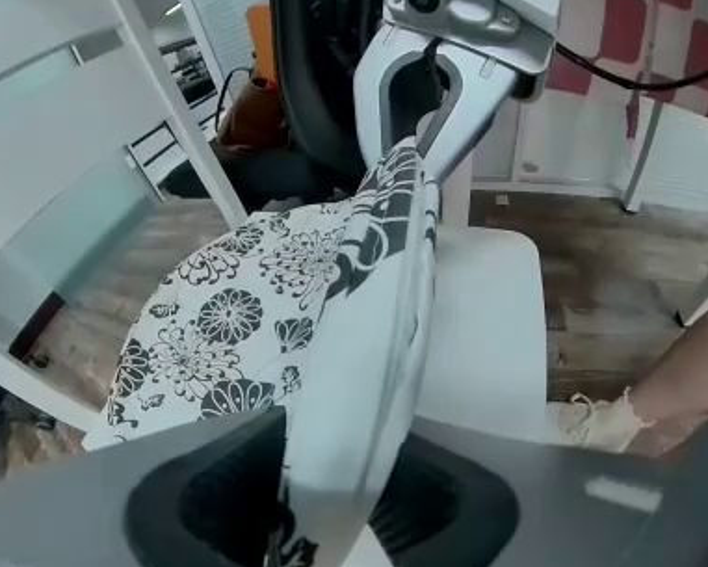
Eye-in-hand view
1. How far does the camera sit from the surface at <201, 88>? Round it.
35 cm
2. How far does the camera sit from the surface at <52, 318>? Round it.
98 cm
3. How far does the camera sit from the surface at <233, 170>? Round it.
52 cm
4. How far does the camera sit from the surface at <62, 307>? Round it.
103 cm
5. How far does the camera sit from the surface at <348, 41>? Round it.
43 cm
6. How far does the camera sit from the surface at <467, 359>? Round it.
21 cm
